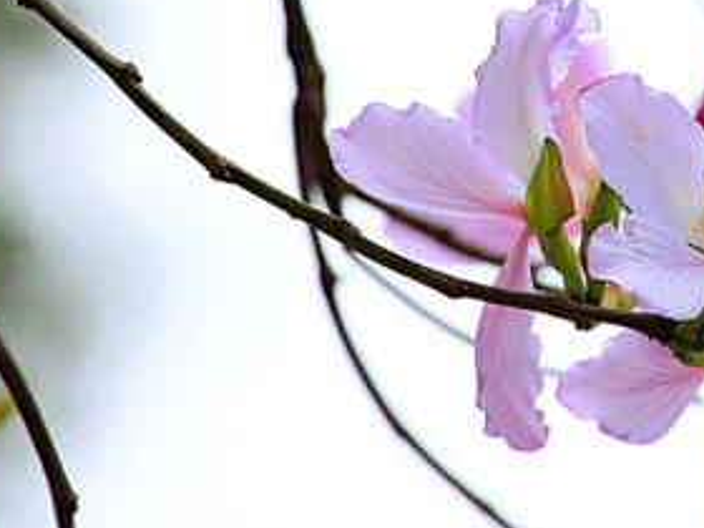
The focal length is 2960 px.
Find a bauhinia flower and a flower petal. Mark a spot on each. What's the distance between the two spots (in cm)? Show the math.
Bauhinia flower: at (481, 184), depth ≈ 69.1 cm
Flower petal: at (511, 363), depth ≈ 68.1 cm
Difference across the image ≈ 4.2 cm
Depth difference = 69.1 - 68.1 = 1.0 cm
Total distance = sqrt(difference across the image^2 + depth difference^2) = sqrt(4.2^2 + 1.0^2) = 4.3 cm
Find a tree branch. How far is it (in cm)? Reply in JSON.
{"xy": [237, 172], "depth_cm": 61.8}
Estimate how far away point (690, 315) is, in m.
0.646
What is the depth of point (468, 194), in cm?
69.4
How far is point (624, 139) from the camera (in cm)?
64.5
